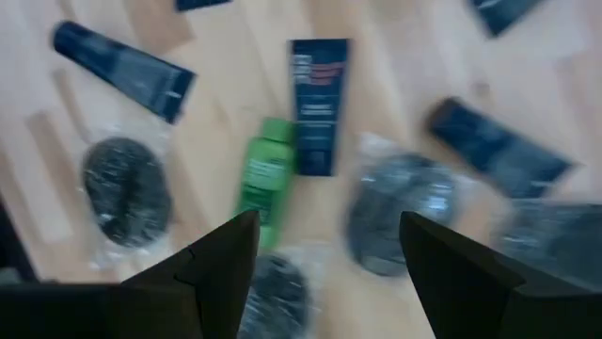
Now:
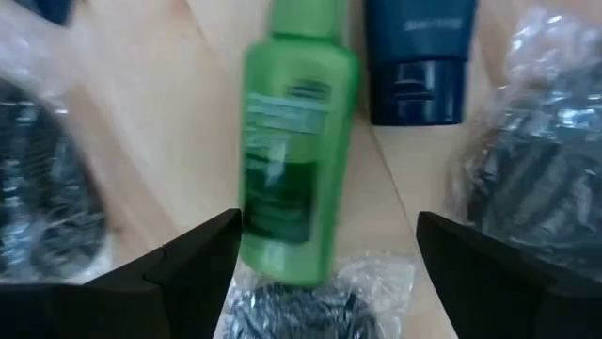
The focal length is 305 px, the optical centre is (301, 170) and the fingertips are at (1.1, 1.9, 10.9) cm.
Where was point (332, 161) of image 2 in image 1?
[283, 190]
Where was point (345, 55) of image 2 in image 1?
[290, 147]
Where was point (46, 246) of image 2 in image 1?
[144, 225]
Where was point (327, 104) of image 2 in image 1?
[282, 166]
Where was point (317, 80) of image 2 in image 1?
[279, 157]
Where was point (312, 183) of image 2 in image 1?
[273, 198]
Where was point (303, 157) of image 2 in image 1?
[271, 188]
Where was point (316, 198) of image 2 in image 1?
[275, 205]
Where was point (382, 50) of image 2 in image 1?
[301, 146]
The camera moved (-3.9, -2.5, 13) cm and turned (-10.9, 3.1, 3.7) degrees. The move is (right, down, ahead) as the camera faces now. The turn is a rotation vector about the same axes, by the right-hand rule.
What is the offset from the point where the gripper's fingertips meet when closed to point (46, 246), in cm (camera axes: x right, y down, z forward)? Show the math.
In image 1: (144, 225)
Lens distortion: small
Without the rotation = (144, 225) rotated by (10.9, -3.1, -3.7) degrees = (128, 178)
Shift in x = 128 − 46 = 82 px
Pixels from centre = 128 − 301 = -173 px
Depth = (focal length × move right − pixels from centre × move ahead) / shift = (305 × (-3.9) − (-173) × 13) / 82 = (-1189.5 − (-2249)) / 82 = 1059.5 / 82 = 12.9 cm
Right of the camera = (x − centre x) × depth / focal length = (46 − 301) × 12.9 / 305 = -10.8 cm
Down from the camera = (y − centre y) × depth / focal length = (246 − 170) × 12.9 / 305 = 3.2 cm
Offset = (right, down, depth) − fingertips = (-10.8, 3.2, 12.9) − (1.1, 1.9, 10.9) = (-11.9, 1.3, 2.0) cm
Would the fingertips close on that exact spot? no
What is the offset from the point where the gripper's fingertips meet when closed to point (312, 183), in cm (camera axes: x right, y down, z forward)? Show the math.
In image 1: (273, 198)
Lens distortion: small
Without the rotation = (273, 198) rotated by (10.9, -3.1, -3.7) degrees = (256, 142)
Shift in x = 256 − 312 = -56 px
Pixels from centre = 256 − 301 = -45 px
Depth = (focal length × move right − pixels from centre × move ahead) / shift = (305 × (-3.9) − (-45) × 13) / (-56) = (-1189.5 − (-585)) / (-56) = -604.5 / (-56) = 10.8 cm
Right of the camera = (x − centre x) × depth / focal length = (312 − 301) × 10.8 / 305 = 0.4 cm
Down from the camera = (y − centre y) × depth / focal length = (183 − 170) × 10.8 / 305 = 0.5 cm
Offset = (right, down, depth) − fingertips = (0.4, 0.5, 10.8) − (1.1, 1.9, 10.9) = (-0.7, -1.4, -0.1) cm
Would the fingertips close on that exact spot? maybe
